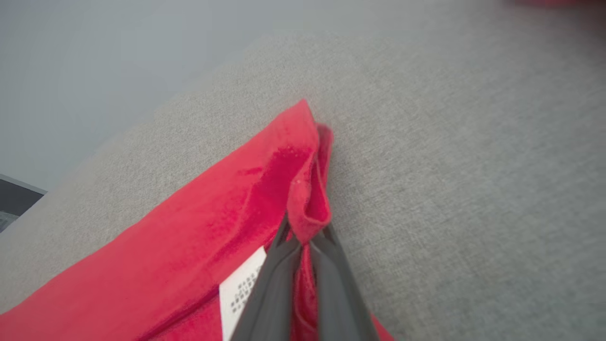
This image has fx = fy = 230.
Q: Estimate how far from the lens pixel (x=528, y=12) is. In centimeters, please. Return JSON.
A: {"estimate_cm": 11.6}
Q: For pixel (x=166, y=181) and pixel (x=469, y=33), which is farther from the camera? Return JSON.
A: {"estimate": "pixel (x=166, y=181)"}
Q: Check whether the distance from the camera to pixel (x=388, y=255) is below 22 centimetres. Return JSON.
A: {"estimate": true}
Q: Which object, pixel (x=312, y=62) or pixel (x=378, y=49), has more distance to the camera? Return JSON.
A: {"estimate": "pixel (x=312, y=62)"}
